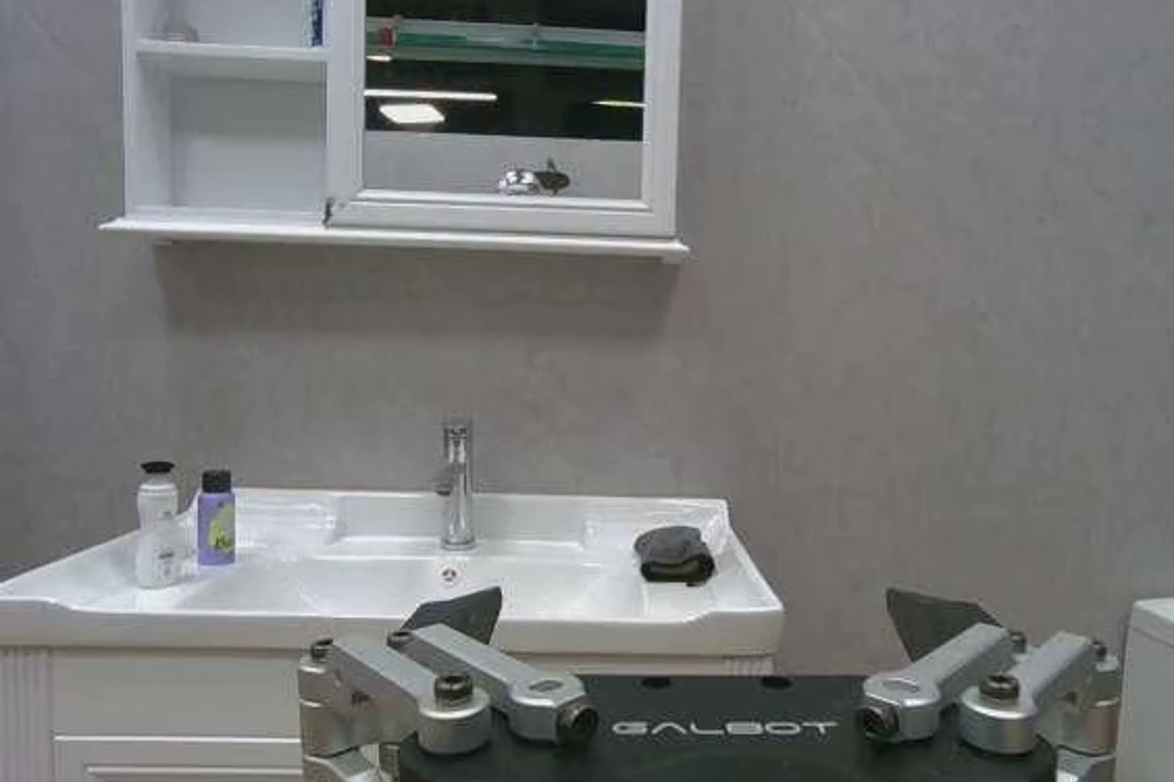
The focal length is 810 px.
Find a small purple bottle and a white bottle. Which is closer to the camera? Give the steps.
Small purple bottle: pixel (215, 516), depth ≈ 103.4 cm
White bottle: pixel (157, 525), depth ≈ 92.3 cm
Depths: 92.3 < 103.4
Closer: white bottle
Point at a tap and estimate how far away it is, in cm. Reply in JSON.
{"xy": [454, 481], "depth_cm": 115.2}
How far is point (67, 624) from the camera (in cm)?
77.3
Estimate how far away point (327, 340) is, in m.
1.208
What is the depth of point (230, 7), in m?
1.144
